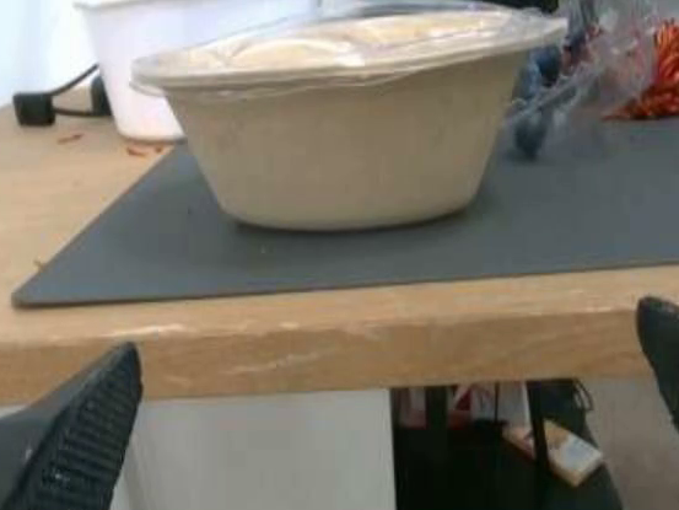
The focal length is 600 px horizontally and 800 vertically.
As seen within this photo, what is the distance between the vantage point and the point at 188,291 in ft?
0.844

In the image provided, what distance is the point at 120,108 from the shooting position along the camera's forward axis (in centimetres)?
51.3

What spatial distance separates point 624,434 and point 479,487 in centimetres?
45.5

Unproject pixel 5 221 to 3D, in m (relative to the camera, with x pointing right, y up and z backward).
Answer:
(-0.213, 0.016, -0.378)

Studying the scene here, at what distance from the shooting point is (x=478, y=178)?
0.289 m

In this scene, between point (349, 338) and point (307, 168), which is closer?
point (349, 338)

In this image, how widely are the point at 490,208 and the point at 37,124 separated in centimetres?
54.1

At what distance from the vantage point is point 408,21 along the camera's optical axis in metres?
0.354

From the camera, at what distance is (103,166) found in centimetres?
47.3

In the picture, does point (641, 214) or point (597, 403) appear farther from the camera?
point (597, 403)

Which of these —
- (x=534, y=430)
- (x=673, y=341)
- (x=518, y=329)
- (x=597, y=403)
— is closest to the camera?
(x=673, y=341)

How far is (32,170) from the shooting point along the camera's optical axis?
1.582ft

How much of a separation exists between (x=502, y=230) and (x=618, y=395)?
1445mm

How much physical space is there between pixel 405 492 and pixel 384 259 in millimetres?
1001

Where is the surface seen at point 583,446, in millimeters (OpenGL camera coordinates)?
(511, -301, -1237)

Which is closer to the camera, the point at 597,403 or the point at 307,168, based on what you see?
the point at 307,168

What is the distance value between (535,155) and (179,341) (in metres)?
0.234

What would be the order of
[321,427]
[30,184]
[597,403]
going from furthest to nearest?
1. [597,403]
2. [321,427]
3. [30,184]

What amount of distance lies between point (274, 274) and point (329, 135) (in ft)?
0.168

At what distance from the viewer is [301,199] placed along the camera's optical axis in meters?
0.280

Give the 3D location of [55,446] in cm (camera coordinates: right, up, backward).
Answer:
(-4.1, -2.1, -8.6)

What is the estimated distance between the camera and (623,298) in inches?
8.59

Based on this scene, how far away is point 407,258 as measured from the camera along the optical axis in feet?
0.864
